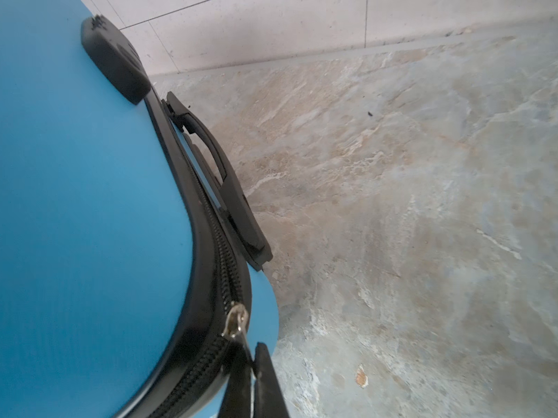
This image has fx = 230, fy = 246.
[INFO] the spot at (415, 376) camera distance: 16.0 centimeters
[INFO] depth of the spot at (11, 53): 5.7 centimeters
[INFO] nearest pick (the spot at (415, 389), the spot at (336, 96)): the spot at (415, 389)
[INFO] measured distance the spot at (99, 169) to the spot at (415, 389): 20.7 centimeters
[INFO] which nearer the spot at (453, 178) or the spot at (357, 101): the spot at (453, 178)
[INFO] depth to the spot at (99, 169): 6.2 centimeters
